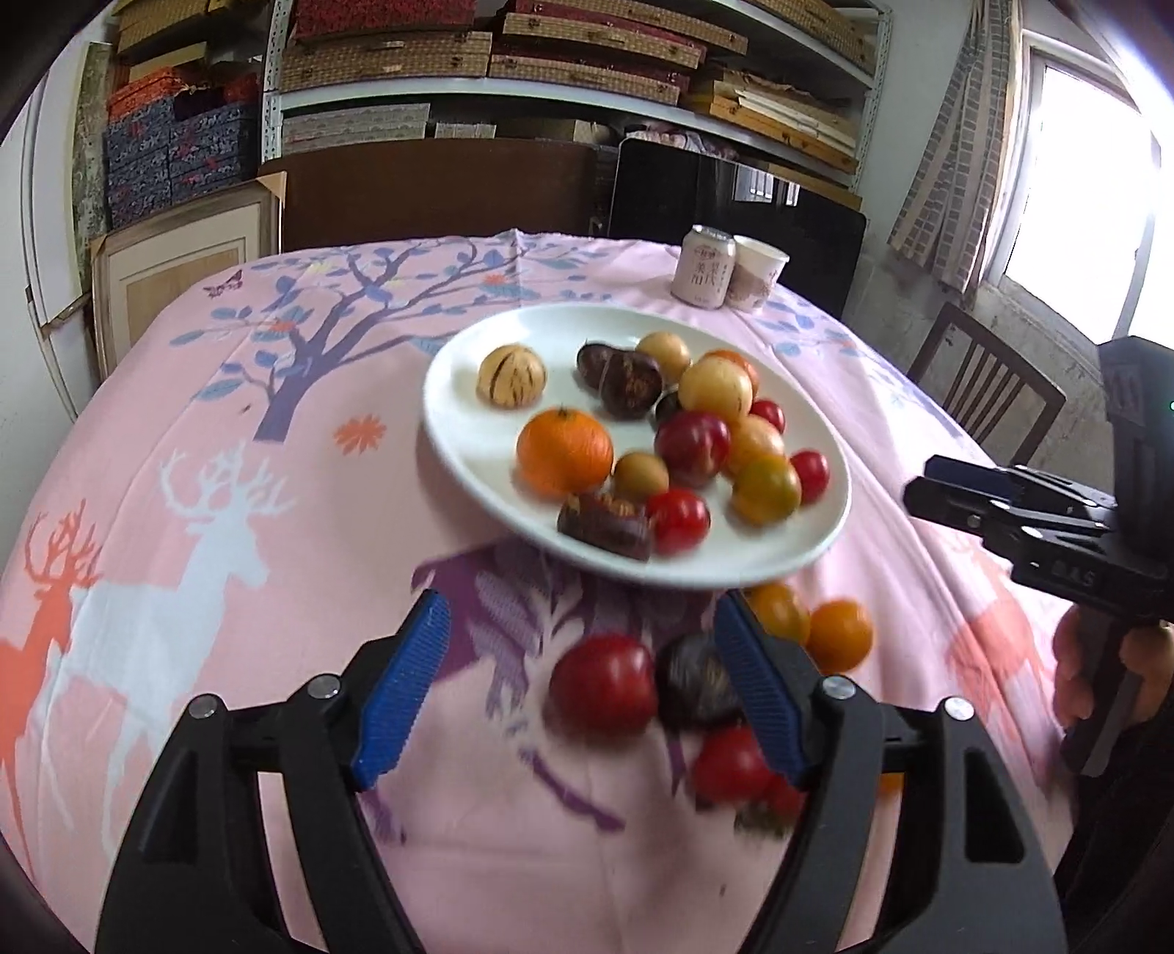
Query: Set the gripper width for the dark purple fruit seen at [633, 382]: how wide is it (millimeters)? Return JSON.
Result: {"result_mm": 39}
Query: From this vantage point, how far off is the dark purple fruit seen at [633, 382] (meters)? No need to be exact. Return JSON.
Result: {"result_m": 0.26}
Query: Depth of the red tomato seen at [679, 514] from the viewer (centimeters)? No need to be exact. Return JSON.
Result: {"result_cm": 19}
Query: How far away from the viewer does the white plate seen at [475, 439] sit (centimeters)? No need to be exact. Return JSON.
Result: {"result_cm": 24}
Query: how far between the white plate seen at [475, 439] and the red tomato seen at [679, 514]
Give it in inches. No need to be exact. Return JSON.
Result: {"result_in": 5}
